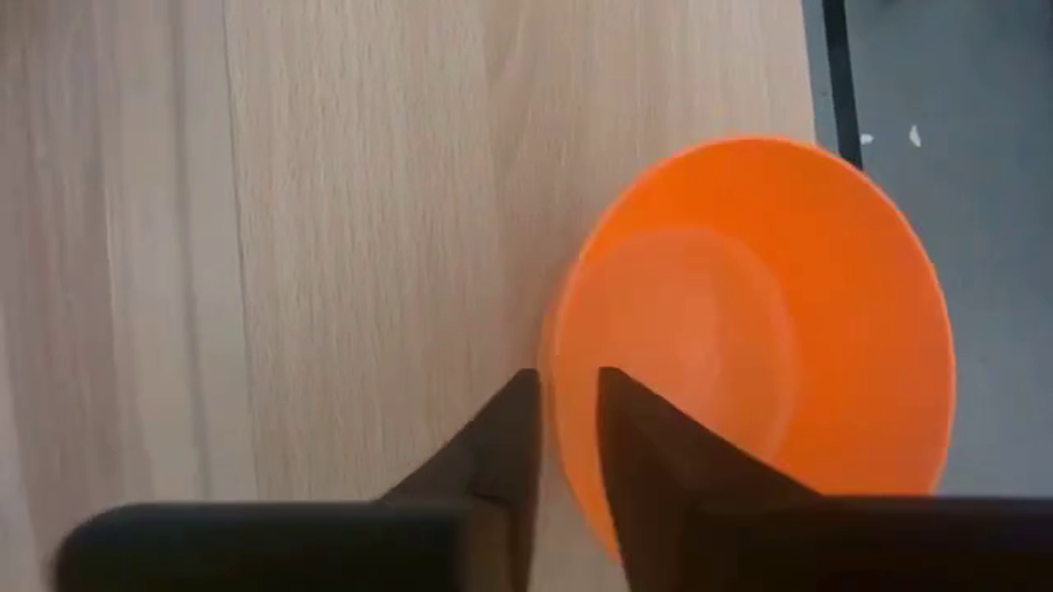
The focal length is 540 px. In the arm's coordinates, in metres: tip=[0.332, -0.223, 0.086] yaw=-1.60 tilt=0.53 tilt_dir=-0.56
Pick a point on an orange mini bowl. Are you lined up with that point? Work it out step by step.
Orange mini bowl: at (751, 290)
Where the gripper would land: (510, 380)
Error right in the picture ≈ 0.075 m
Error up in the picture ≈ 0.028 m
Picture right, in the arm's axes = (cos(yaw), sin(yaw)) = (cos(-1.60), sin(-1.60)) = (-0.029, -1.000)
Picture up, in the arm's axes = (-sin(yaw), cos(yaw)) = (1.000, -0.029)
Move = error right × picture right + error up × picture up = 0.075 × (-0.029, -1.000) + 0.028 × (1.000, -0.029) = (0.026, -0.076) m
Goal = tip + move = (0.332, -0.223) + (0.026, -0.076) = (0.358, -0.299) m
Distance to move = √(0.026² + (-0.076)²) = 0.080 m
Lined up (within 0.02 m)? 0.080 ≥ 0.02, so no
